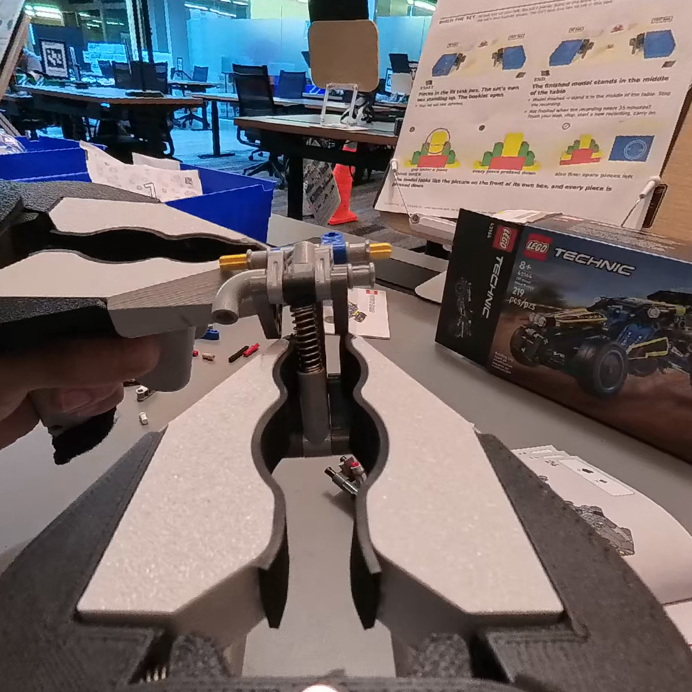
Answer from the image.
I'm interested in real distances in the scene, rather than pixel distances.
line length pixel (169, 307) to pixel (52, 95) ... 399.7 centimetres
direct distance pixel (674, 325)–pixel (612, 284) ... 5.1 centimetres
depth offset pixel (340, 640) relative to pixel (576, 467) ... -12.2 centimetres
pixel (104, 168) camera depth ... 70.5 centimetres
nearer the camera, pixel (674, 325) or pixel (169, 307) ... Pixel (169, 307)
